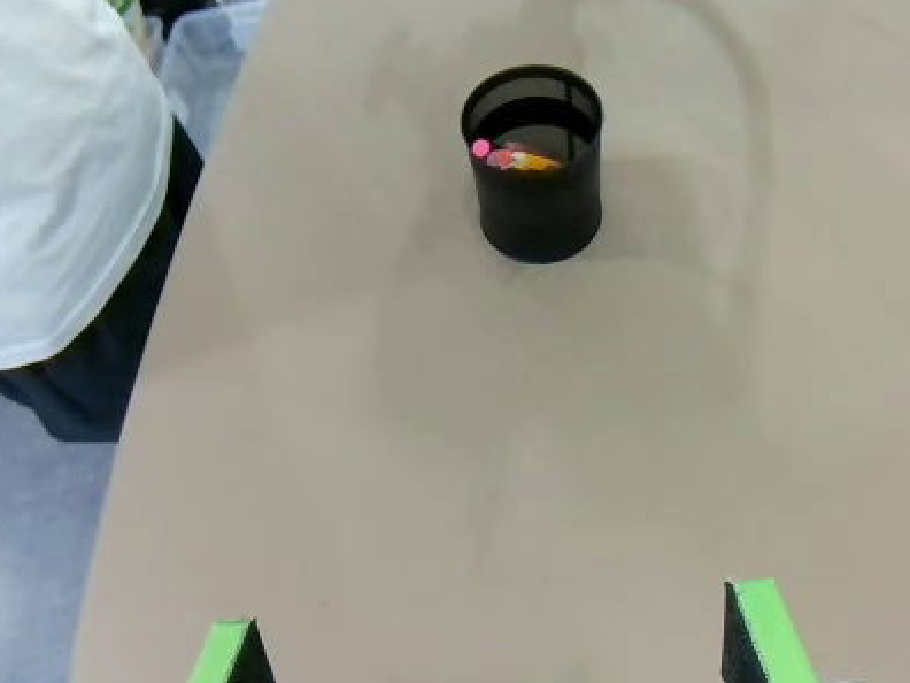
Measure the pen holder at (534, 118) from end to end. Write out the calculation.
Actual size ≈ 12.4 cm
Edge pixels: (531, 65), (531, 261)
Apparent size = 261 − 65 = 196 px
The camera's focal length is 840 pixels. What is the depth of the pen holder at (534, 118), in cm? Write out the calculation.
Depth = focal length × actual size ÷ apparent size = 840 × 12.4 ÷ 196 = 53.1 cm
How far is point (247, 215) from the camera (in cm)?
58.0
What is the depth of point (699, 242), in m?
0.534
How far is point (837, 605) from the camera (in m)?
0.440
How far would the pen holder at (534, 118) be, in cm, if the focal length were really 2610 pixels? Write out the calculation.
Depth = focal length × actual size ÷ apparent size = 2610 × 12.4 ÷ 196 = 165.1 cm
